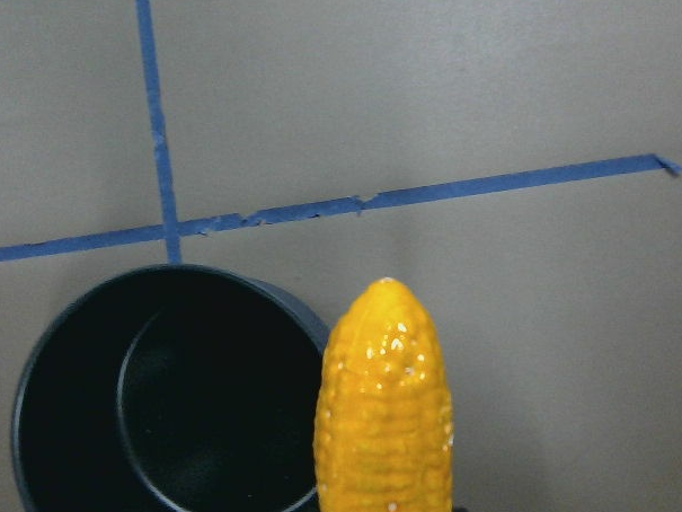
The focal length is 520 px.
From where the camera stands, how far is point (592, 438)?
1.051ft

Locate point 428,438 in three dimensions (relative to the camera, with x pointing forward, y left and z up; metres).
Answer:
(0.138, -0.023, -0.048)

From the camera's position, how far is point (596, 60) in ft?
1.073

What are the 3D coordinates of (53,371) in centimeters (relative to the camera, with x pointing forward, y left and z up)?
(29.0, 16.0, -6.4)

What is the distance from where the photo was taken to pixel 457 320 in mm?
331

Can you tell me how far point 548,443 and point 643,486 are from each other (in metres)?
0.061

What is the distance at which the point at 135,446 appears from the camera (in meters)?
0.344

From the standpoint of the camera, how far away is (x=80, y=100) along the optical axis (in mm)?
362

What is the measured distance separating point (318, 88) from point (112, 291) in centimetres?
18.1

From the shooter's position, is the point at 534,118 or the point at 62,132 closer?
the point at 534,118

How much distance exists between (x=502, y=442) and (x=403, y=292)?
21.7 cm

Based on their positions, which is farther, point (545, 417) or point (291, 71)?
point (291, 71)

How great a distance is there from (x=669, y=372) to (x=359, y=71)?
10.63 inches

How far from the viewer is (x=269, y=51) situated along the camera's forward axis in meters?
0.349

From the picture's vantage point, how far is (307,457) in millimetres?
335

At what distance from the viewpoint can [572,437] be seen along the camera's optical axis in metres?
0.322

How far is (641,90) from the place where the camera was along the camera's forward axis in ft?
1.062

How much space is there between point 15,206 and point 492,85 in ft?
1.098

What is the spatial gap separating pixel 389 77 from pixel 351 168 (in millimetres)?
64

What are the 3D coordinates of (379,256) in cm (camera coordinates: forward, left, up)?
(33.7, -2.5, 0.0)
